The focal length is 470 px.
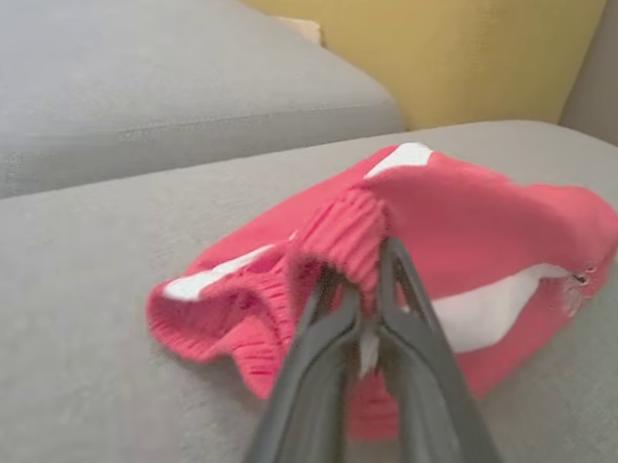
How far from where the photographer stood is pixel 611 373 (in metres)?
0.23

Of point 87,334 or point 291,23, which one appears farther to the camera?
point 291,23

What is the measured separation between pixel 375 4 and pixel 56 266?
0.71 metres

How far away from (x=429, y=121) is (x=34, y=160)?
540 mm

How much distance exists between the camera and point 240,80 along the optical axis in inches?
24.62

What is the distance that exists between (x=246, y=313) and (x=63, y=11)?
0.77 meters

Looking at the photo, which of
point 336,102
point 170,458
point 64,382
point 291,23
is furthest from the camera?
point 291,23

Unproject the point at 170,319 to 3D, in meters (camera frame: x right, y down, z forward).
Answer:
(-0.063, 0.040, 0.228)

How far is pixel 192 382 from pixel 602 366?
207mm

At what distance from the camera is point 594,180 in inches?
17.15

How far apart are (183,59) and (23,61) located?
18.6 centimetres

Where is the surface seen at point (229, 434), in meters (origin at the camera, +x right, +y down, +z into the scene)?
(-0.031, 0.080, 0.194)

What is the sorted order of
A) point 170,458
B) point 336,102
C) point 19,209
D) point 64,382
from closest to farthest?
point 170,458, point 64,382, point 19,209, point 336,102

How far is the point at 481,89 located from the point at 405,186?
0.65 metres

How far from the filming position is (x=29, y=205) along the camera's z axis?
33.1 centimetres

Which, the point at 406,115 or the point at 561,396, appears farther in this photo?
the point at 406,115

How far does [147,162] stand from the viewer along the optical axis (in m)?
0.54

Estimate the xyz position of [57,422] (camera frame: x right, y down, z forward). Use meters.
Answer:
(-0.096, 0.074, 0.194)

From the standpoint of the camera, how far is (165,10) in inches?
32.63

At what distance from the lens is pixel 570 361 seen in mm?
239

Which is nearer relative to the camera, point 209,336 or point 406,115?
point 209,336

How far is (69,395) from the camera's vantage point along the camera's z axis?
20.4 cm

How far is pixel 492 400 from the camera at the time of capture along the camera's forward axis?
215 millimetres
